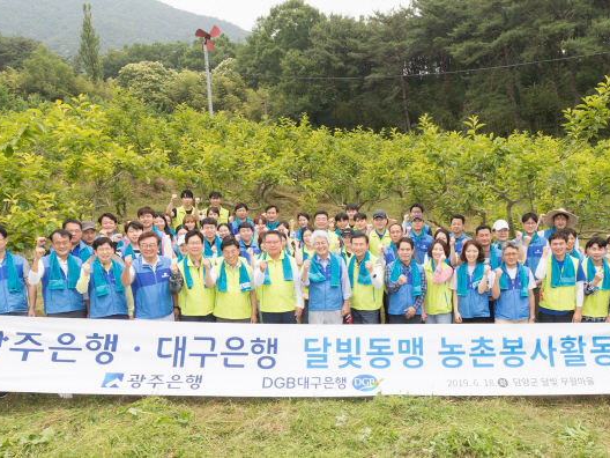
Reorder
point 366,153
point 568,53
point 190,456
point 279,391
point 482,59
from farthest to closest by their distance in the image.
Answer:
1. point 482,59
2. point 568,53
3. point 366,153
4. point 279,391
5. point 190,456

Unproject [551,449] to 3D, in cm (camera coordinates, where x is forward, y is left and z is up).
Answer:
(382, -206, -184)

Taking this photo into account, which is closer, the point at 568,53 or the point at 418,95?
the point at 568,53

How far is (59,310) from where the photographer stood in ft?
17.0

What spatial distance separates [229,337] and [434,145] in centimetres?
550

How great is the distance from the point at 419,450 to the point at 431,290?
1.79m

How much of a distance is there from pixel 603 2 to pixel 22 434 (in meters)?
27.1

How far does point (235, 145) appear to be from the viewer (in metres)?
12.8

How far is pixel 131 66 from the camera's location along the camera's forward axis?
3670cm

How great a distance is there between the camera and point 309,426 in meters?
4.23

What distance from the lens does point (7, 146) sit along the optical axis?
16.8 ft

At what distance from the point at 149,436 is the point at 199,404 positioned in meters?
0.70

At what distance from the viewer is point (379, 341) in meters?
4.87

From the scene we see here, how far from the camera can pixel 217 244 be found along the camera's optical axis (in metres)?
6.84

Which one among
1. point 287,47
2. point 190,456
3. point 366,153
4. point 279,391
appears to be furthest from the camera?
point 287,47

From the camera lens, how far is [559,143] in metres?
11.0

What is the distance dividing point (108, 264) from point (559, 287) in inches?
192

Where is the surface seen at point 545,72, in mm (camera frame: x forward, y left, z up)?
(26102, -13753, 8934)

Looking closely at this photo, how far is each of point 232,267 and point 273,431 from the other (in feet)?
5.74

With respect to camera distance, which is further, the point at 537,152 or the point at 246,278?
the point at 537,152

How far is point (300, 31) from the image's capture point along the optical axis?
125 ft

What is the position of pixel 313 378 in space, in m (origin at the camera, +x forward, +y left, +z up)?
(4.77, -0.09, -1.51)

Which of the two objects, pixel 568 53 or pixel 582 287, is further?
pixel 568 53
